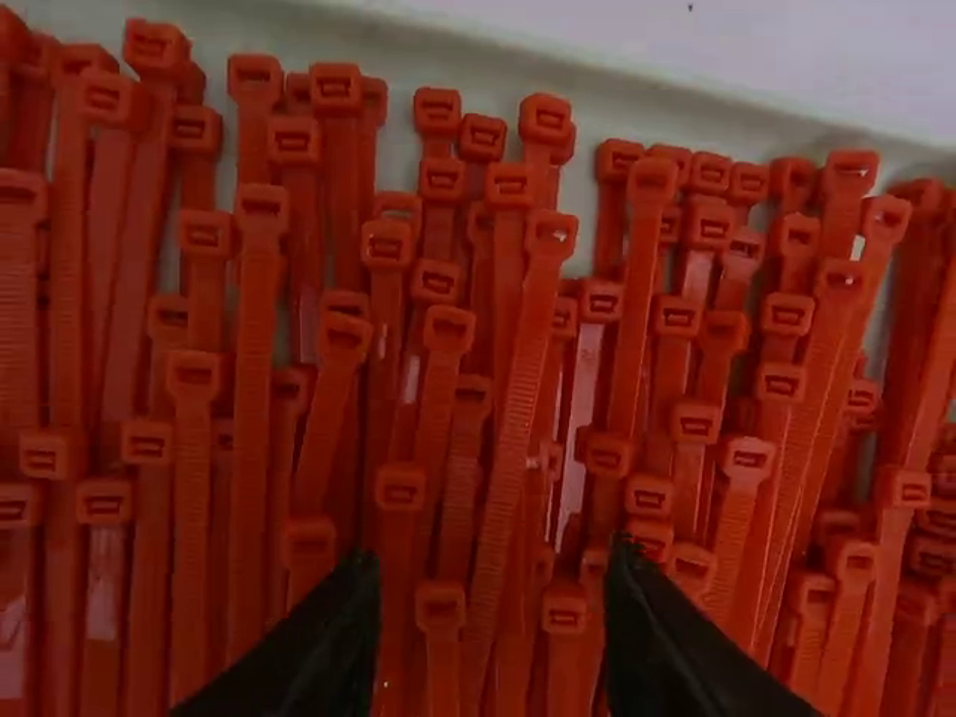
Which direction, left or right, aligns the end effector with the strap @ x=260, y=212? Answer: Left.
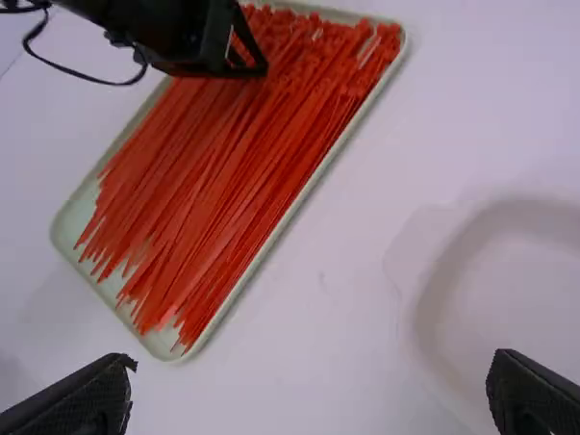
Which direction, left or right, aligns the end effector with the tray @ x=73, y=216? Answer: Left.
